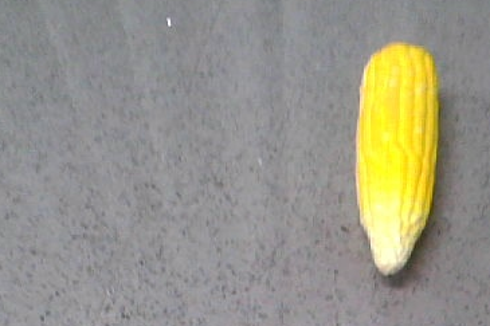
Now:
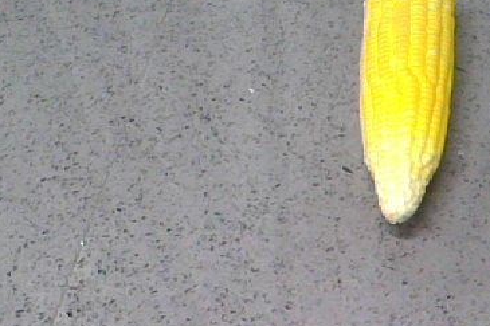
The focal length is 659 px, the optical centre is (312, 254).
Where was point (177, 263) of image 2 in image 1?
[193, 309]
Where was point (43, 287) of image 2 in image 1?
out of view
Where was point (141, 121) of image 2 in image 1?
[162, 187]
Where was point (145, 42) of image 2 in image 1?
[166, 120]
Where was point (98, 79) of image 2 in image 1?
[124, 152]
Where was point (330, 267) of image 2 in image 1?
[330, 313]
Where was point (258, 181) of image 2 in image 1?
[265, 239]
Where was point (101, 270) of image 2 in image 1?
[125, 315]
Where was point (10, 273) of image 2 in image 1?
[43, 317]
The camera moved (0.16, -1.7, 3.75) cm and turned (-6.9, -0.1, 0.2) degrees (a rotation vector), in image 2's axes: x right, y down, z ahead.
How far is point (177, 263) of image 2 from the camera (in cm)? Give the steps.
Match in image 1: (193, 309)
Lens distortion: small
Without the rotation = (193, 309) rotated by (6.9, 0.1, -0.2) degrees = (195, 230)
Disparity in y = 230 − 263 = -33 px
Pixels from centre = 230 − 254 = -24 px
Depth = (focal length × move down − pixels from centre × move ahead) / disparity = (659 × (-1.7) − (-24) × 3.75) / (-33) = (-1120.3 − (-90)) / (-33) = -1030.3 / (-33) = 31.2 cm
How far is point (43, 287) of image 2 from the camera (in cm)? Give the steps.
Match in image 1: out of view, so can't triangulate
Estimated depth ≈ 30.3 cm
